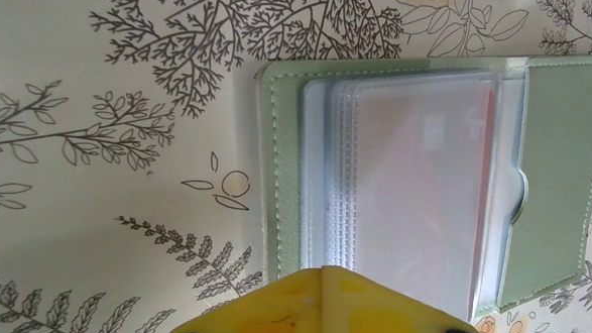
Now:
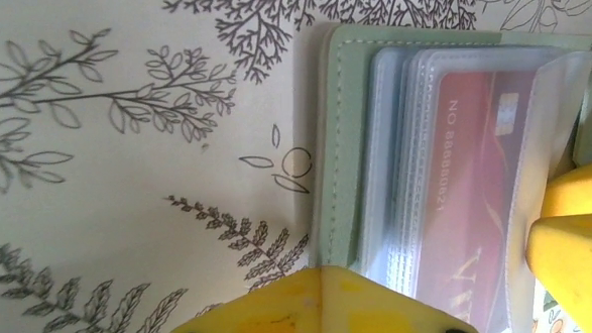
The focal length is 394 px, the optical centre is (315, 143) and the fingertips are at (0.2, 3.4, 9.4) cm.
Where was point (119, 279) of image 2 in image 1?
[77, 289]
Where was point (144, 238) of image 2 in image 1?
[98, 254]
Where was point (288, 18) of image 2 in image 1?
[219, 61]
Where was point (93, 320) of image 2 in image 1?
[55, 325]
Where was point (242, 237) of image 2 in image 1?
[188, 250]
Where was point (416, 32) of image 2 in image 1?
[343, 64]
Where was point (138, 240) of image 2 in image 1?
[93, 255]
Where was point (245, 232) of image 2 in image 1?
[191, 246]
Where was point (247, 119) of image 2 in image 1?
[186, 149]
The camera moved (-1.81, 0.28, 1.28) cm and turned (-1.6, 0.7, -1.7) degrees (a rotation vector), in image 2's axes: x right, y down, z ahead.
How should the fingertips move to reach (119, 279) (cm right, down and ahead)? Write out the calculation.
Same point in image 1: (77, 289)
Lens distortion: small
Corrected for the turn = (77, 289) rotated by (1.6, -0.7, 1.7) degrees = (69, 271)
Disparity in x = 69 − 119 = -50 px
Pixels from centre = 69 − 315 = -246 px
Depth = (focal length × move right − pixels from centre × move ahead) / disparity = (394 × (-1.81) − (-246) × 1.28) / (-50) = (-713.14 − (-314.88)) / (-50) = -398.26 / (-50) = 8.0 cm
Right of the camera = (x − centre x) × depth / focal length = (119 − 315) × 8.0 / 394 = -4.0 cm
Down from the camera = (y − centre y) × depth / focal length = (279 − 143) × 8.0 / 394 = 2.8 cm
From the fingertips = (right, down, depth) − fingertips = (-4.0, 2.8, 8.0) − (0.2, 3.4, 9.4) = (-4.2, -0.6, -1.4) cm
Would closing now pinch that exact spot? maybe
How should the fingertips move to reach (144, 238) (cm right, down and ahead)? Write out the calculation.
Same point in image 1: (98, 254)
Lens distortion: small
Corrected for the turn = (98, 254) rotated by (1.6, -0.7, 1.7) degrees = (90, 236)
Disparity in x = 90 − 144 = -54 px
Pixels from centre = 90 − 315 = -225 px
Depth = (focal length × move right − pixels from centre × move ahead) / disparity = (394 × (-1.81) − (-225) × 1.28) / (-54) = (-713.14 − (-288)) / (-54) = -425.14 / (-54) = 7.9 cm
Right of the camera = (x − centre x) × depth / focal length = (144 − 315) × 7.9 / 394 = -3.4 cm
Down from the camera = (y − centre y) × depth / focal length = (238 − 143) × 7.9 / 394 = 1.9 cm
From the fingertips = (right, down, depth) − fingertips = (-3.4, 1.9, 7.9) − (0.2, 3.4, 9.4) = (-3.6, -1.5, -1.5) cm
Would closing now pinch that exact spot? no
